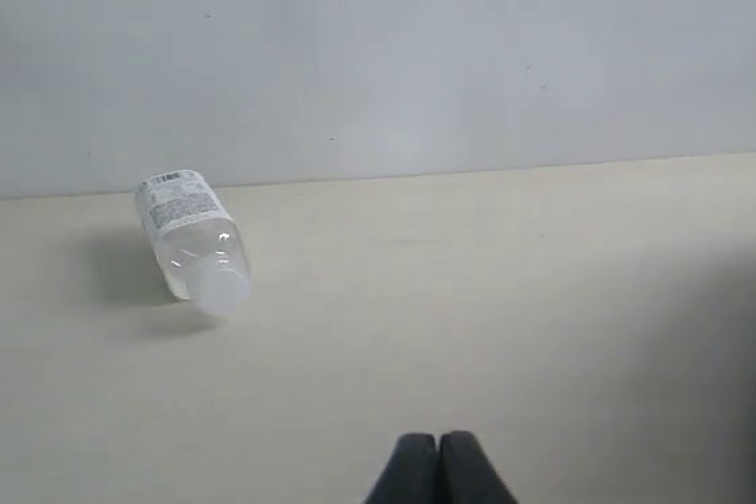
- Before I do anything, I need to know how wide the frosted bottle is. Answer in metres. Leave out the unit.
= 0.055
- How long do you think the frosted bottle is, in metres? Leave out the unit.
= 0.118
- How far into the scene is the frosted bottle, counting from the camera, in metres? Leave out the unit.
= 0.440
